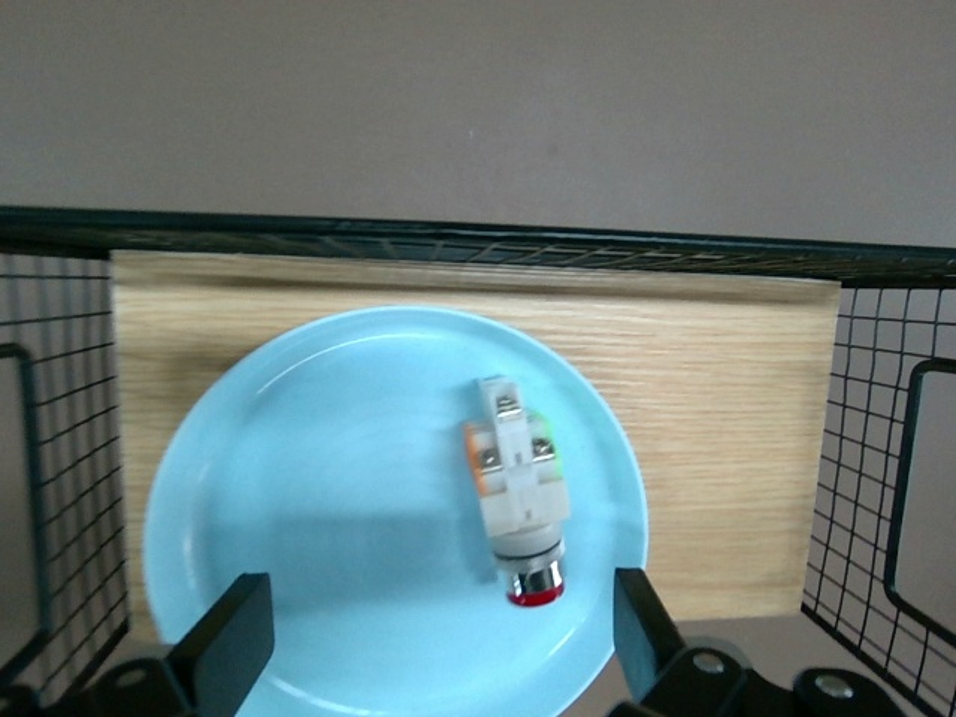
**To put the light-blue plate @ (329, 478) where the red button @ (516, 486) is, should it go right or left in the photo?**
right

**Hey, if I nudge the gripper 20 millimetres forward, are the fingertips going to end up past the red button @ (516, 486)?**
no

